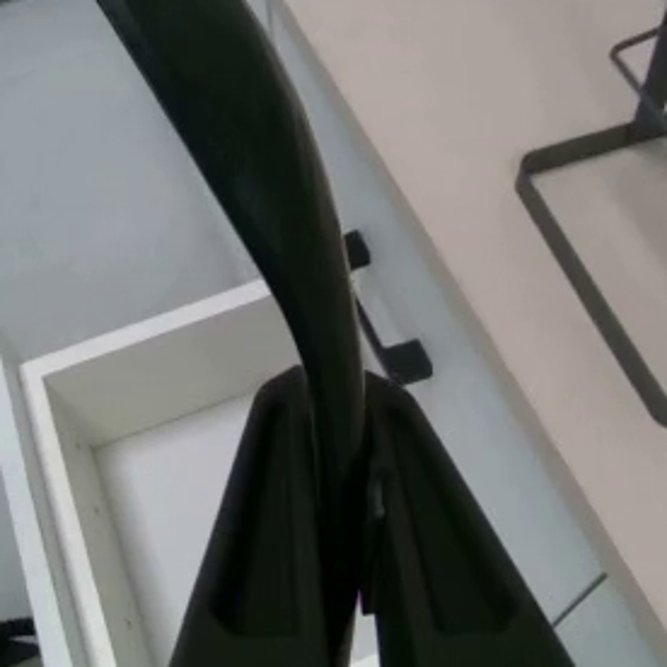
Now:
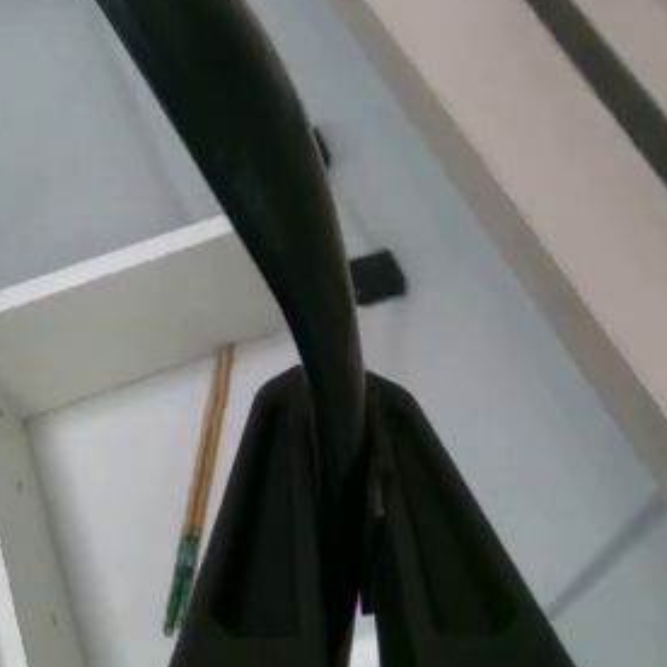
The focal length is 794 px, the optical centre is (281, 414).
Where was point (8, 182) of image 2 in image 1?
[57, 211]
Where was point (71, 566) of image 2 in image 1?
[137, 578]
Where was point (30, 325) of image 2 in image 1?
[104, 371]
